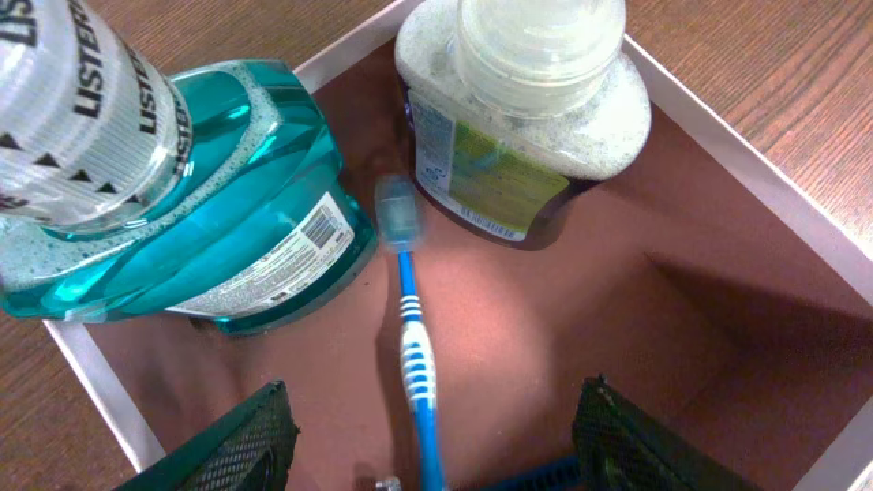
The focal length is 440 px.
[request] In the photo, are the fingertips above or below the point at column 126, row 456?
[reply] above
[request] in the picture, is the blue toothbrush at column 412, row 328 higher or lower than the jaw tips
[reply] higher
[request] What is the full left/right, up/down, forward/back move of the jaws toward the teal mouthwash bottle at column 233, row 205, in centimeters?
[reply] 4.2 cm left, 3.9 cm up and 1.7 cm forward
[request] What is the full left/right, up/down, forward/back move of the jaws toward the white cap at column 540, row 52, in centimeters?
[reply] 2.5 cm right, 6.8 cm up and 4.1 cm forward
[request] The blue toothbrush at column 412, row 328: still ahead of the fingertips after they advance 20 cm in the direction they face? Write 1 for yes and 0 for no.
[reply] 0
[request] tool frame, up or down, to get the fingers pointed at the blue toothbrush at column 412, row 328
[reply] down
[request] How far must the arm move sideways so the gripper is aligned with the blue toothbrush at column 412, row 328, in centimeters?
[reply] 1.1 cm left
